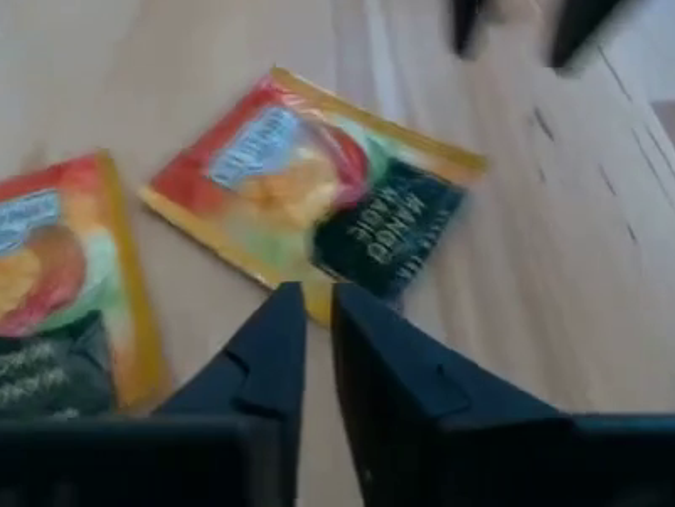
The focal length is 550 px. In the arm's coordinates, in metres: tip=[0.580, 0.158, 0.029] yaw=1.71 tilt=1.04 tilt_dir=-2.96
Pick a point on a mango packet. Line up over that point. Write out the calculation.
Mango packet: at (21, 332)
Where the gripper would land: (325, 353)
Error right in the image ≈ -0.071 m
Error up in the image ≈ 0.004 m
Image right, in the arm's axes = (cos(yaw), sin(yaw)) = (cos(1.71), sin(1.71)) = (-0.139, 0.990)
Image up, in the arm's axes = (-sin(yaw), cos(yaw)) = (-0.990, -0.139)
Move = error right * image right + error up * image up = -0.071 * (-0.139, 0.990) + 0.004 * (-0.990, -0.139) = (0.006, -0.071) m
New position = tip + move = (0.580, 0.158) + (0.006, -0.071) = (0.586, 0.087) m
Length of the move = sqrt(0.006^2 + (-0.071)^2) = 0.071 m
Already lined up (within 0.02 m)? 0.071 >= 0.02, so no
